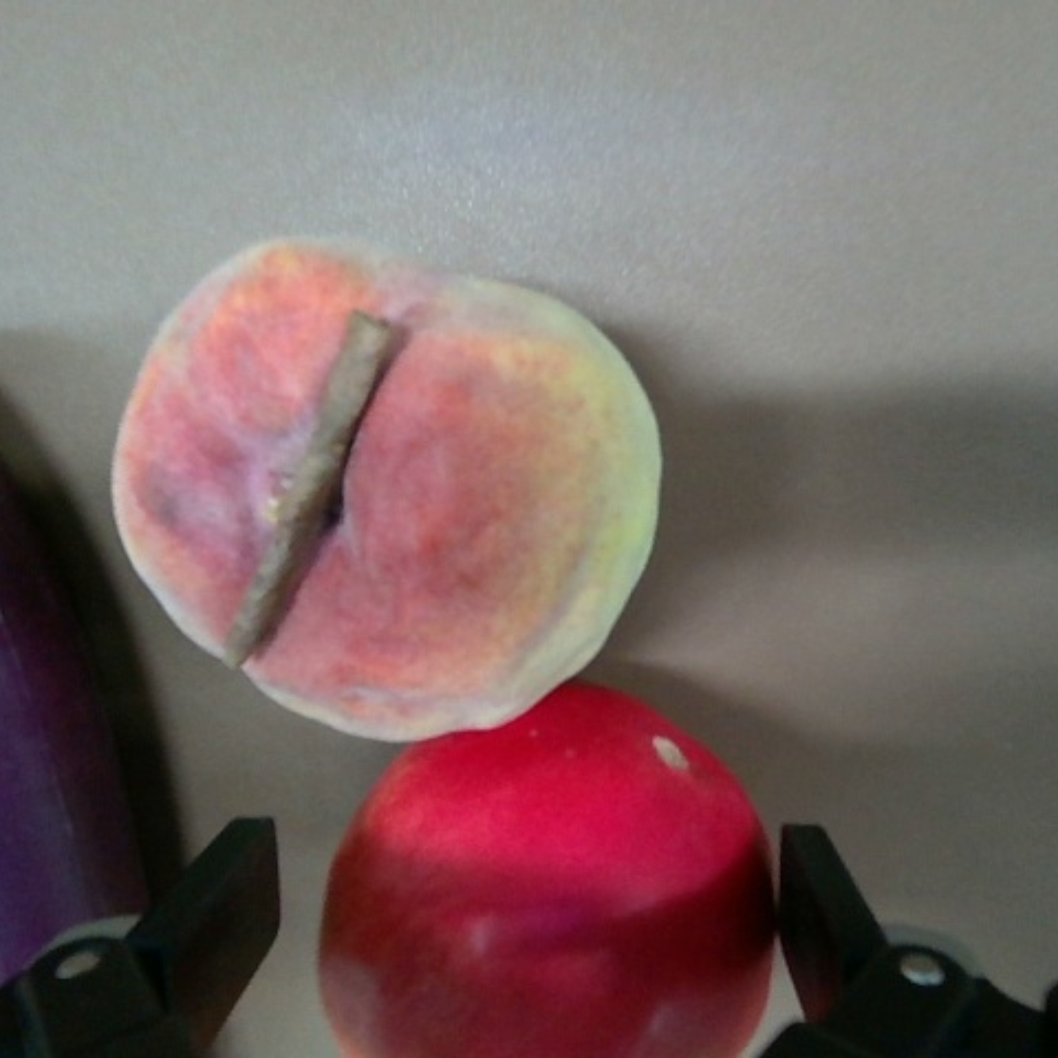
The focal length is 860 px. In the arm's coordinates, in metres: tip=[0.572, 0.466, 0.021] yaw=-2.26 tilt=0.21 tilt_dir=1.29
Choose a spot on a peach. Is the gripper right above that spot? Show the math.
Peach: at (389, 463)
Where the gripper would land: (535, 842)
Offset right in the image ~ -0.008 m
Offset up in the image ~ 0.078 m
Image right, in the arm's axes = (cos(yaw), sin(yaw)) = (cos(-2.26), sin(-2.26)) = (-0.636, -0.772)
Image up, in the arm's axes = (-sin(yaw), cos(yaw)) = (0.772, -0.636)
Move = offset right * image right + offset up * image up = -0.008 * (-0.636, -0.772) + 0.078 * (0.772, -0.636) = (0.065, -0.043) m
Goal = tip + move = (0.572, 0.466) + (0.065, -0.043) = (0.637, 0.423) m
Length of the move = sqrt(0.065**2 + (-0.043)**2) = 0.078 m
Lined up (within 0.02 m)? 0.078 >= 0.02, so no
